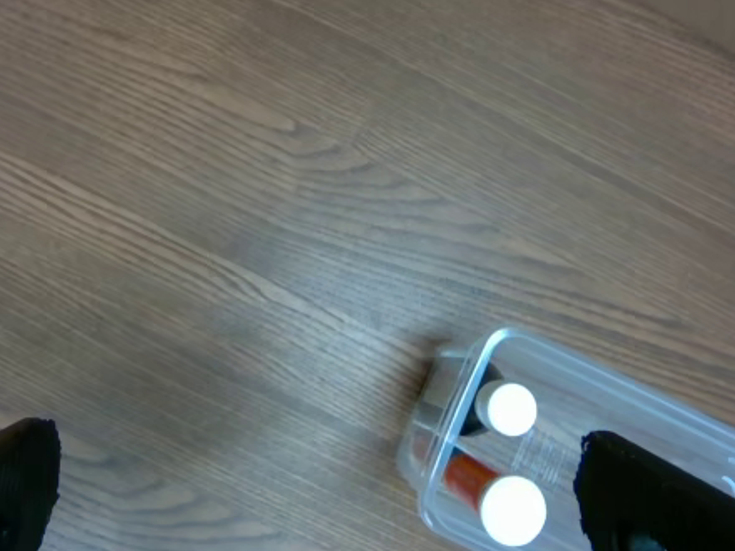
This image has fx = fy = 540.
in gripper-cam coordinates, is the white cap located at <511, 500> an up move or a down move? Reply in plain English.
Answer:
Down, in the camera frame.
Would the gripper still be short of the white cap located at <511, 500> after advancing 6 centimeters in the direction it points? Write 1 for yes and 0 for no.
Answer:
1
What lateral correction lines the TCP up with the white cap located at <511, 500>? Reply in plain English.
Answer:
Best guess: 10.1 centimeters to the right.
